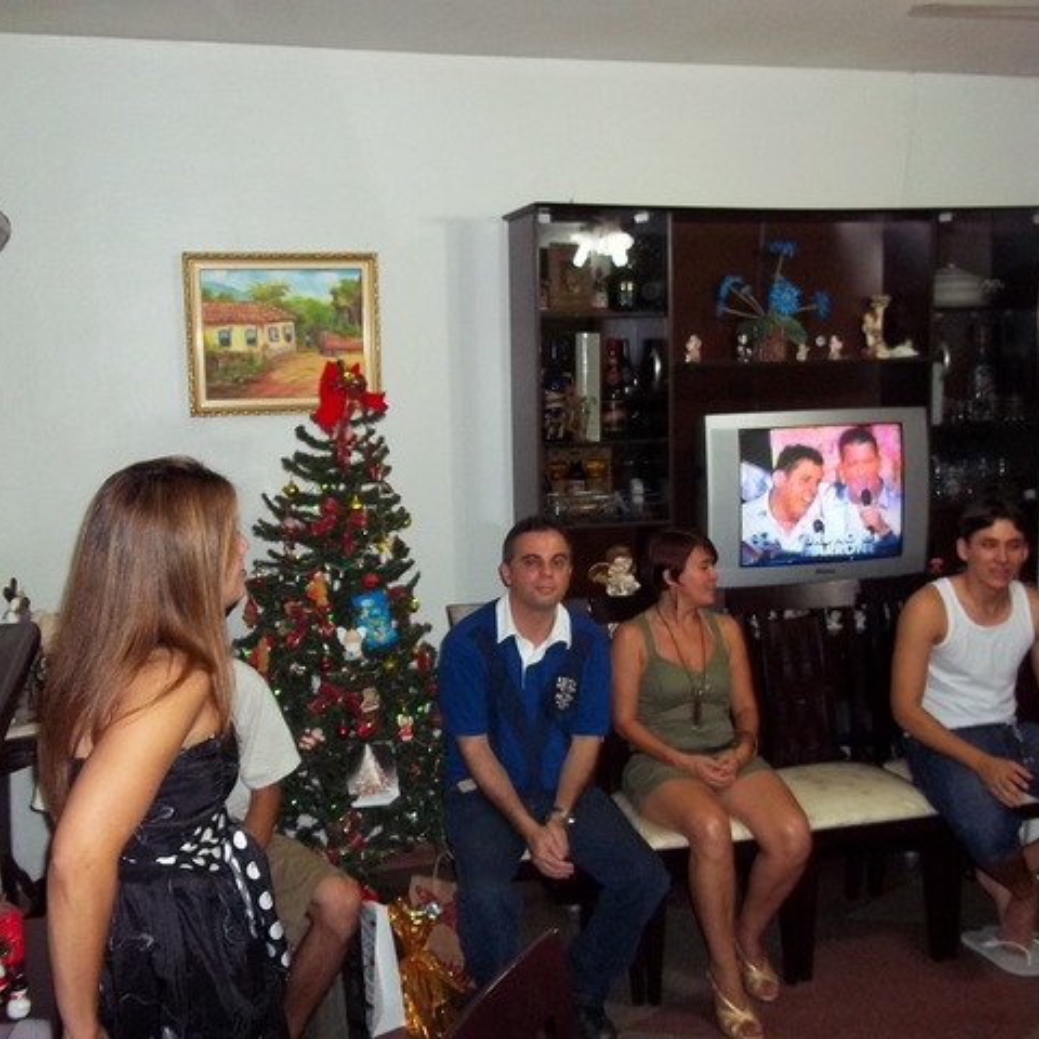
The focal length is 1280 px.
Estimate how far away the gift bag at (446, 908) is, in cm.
347.2
